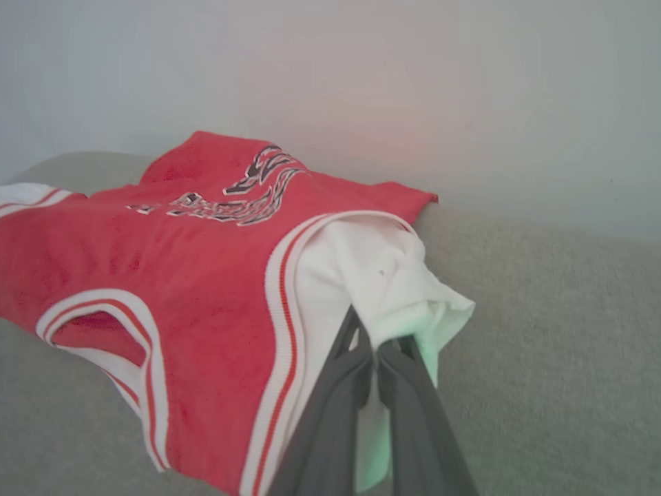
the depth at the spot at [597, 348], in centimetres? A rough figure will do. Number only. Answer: 18
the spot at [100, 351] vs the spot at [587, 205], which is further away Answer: spot at [587, 205]
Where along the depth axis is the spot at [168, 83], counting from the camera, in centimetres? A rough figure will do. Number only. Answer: 48
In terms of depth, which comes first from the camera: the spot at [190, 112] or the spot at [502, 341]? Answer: spot at [502, 341]
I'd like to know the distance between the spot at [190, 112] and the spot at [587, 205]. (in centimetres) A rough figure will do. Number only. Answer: 53
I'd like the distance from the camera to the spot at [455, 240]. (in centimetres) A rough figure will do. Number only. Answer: 26
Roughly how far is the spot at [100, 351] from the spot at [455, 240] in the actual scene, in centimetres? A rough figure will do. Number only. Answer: 25
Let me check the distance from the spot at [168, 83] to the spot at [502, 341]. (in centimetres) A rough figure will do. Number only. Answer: 51
